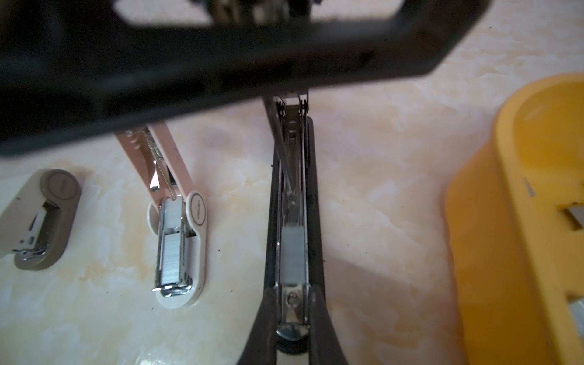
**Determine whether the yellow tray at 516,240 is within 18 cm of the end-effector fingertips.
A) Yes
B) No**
A)

